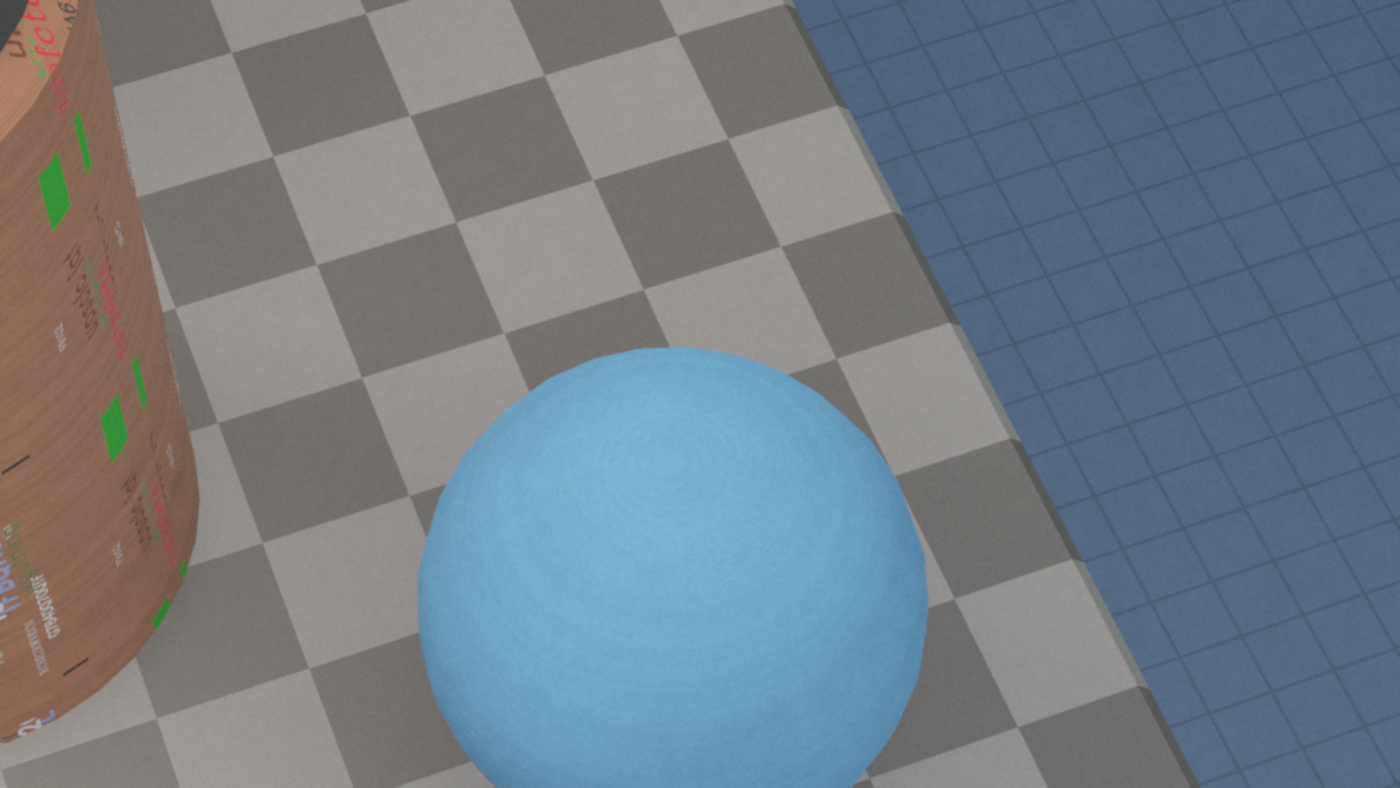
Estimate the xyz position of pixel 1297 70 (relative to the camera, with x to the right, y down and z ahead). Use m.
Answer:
(0.231, -0.125, 1.405)

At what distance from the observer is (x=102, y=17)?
0.58 m

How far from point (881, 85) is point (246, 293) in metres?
0.87

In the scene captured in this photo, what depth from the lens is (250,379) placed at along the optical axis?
53.7cm

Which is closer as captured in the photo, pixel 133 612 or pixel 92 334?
pixel 92 334

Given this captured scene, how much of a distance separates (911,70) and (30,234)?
1000 mm

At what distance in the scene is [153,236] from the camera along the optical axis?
0.55 meters

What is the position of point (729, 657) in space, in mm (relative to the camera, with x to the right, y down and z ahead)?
(4, 32, 444)

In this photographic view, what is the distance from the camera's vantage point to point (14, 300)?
430 mm

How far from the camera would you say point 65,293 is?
43.9cm

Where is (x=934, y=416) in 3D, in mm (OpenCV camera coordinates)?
(34, 3, 533)

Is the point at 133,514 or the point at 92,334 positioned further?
the point at 133,514

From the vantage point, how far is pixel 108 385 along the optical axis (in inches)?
18.14

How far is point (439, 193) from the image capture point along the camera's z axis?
21.91 inches

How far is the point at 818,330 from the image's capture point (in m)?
0.54

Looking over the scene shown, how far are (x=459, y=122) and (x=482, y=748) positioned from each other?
5.31 inches

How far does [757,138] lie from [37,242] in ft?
0.53

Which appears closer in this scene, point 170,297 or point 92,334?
point 92,334

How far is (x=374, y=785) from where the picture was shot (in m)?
0.50

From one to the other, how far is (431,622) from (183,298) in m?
0.10

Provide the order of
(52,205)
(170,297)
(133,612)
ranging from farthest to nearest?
(170,297)
(133,612)
(52,205)

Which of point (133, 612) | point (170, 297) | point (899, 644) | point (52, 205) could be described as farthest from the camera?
point (170, 297)

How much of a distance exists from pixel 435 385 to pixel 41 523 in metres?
0.09
